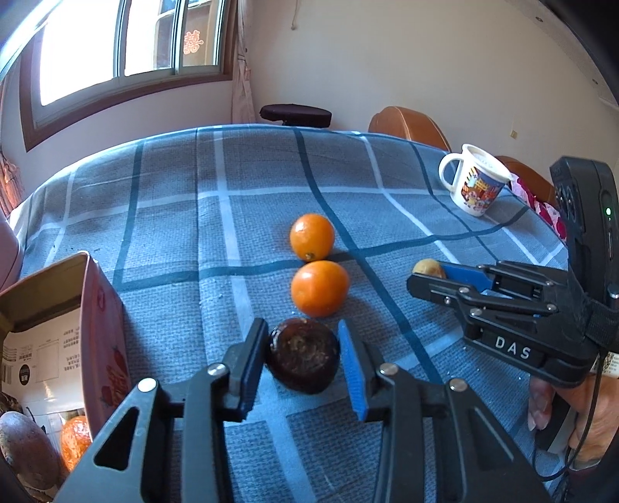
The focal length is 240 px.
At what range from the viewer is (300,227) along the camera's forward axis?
18.2 centimetres

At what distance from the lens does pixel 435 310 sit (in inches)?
6.73

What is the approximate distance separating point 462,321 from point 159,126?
5.316 feet

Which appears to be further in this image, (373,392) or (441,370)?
(441,370)

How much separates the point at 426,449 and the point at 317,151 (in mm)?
324

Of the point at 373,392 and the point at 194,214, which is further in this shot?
the point at 194,214

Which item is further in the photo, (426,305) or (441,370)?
(426,305)

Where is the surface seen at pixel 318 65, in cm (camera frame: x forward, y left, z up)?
(164.2, -14.8, 187.9)

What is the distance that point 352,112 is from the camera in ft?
6.33

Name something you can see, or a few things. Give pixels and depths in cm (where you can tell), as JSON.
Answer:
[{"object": "cartoon-printed white mug", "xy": [477, 181], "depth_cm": 27.5}, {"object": "pink open box", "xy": [58, 341]}, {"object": "dark brown round fruit", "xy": [304, 357], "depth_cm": 10.4}, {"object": "brownish fruit", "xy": [25, 449]}]

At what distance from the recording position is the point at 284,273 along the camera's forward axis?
17.9 centimetres

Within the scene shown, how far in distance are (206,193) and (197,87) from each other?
67.63 inches

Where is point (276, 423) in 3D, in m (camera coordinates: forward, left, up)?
(0.103, 0.013, -0.083)

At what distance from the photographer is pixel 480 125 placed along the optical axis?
1.61m

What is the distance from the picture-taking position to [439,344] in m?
0.15

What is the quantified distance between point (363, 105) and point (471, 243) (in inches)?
87.72

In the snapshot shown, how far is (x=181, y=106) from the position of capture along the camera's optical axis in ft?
3.88

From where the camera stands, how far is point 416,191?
322mm
